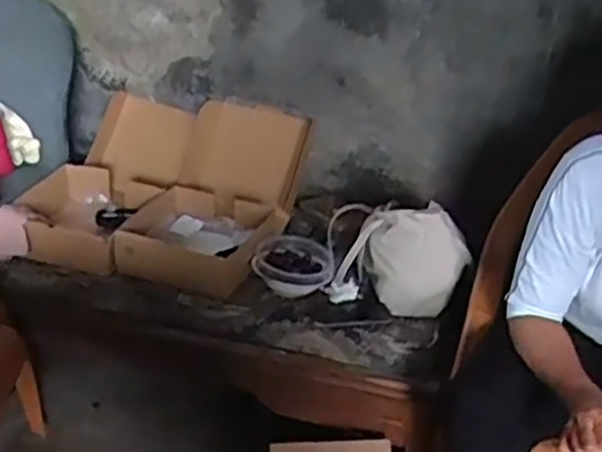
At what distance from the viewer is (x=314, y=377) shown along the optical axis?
4.811ft

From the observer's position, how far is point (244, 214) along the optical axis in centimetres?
173.6

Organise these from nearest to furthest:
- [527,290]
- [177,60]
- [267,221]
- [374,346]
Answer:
[527,290], [374,346], [267,221], [177,60]

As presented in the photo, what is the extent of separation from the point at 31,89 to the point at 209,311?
0.81 m

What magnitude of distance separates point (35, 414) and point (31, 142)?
610 mm

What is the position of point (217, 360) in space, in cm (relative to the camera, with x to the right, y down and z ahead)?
(-16.8, 27.1, 154.3)

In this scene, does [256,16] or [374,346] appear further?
[256,16]

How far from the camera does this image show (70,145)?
1.94 meters

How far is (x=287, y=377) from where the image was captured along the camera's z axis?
58.89 inches

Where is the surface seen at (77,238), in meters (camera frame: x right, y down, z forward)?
(-0.456, 0.025, 1.564)

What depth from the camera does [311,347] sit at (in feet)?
4.82

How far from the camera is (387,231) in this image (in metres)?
1.55

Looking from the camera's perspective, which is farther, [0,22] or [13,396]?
[0,22]

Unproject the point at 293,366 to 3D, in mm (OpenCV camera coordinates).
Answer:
(-15, 271, 1480)

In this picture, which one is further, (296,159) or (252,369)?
(296,159)

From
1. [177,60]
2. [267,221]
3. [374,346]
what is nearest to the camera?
[374,346]

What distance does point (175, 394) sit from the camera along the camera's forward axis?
160.1 cm

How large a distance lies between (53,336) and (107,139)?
57.7 centimetres

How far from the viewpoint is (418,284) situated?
5.129ft

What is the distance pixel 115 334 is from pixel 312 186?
0.65m

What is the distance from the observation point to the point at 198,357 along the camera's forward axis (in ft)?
5.10

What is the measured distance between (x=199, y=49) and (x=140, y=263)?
23.60 inches

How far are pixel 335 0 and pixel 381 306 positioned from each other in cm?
68.8
